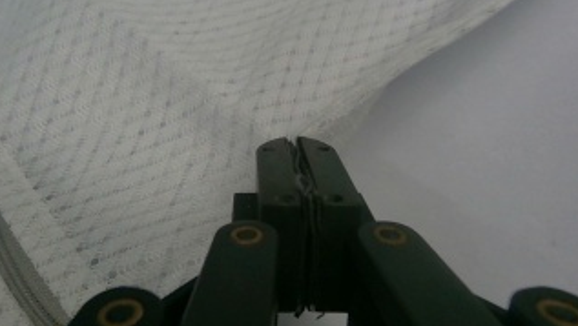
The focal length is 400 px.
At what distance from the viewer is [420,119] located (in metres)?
0.137

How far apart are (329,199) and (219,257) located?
1.03 inches

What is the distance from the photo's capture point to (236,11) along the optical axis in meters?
0.155

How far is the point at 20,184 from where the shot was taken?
0.110m

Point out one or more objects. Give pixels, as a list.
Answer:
- mesh bag [99, 68]

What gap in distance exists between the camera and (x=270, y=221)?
0.078 meters

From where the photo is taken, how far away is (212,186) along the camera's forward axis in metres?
0.115

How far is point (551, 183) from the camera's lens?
5.20 inches

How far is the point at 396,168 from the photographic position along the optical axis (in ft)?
0.435

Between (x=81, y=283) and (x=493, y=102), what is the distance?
0.455 feet

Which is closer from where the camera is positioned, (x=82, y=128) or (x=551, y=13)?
(x=82, y=128)

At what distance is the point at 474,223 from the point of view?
12.9 centimetres

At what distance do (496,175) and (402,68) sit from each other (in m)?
0.047

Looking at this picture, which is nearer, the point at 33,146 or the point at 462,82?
the point at 33,146

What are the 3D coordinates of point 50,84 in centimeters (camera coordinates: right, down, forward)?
(-7.9, -2.6, 12.5)

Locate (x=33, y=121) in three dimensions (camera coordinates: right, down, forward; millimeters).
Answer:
(-81, -13, 118)

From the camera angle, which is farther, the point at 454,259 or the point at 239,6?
the point at 239,6

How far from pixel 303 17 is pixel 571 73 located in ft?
0.311
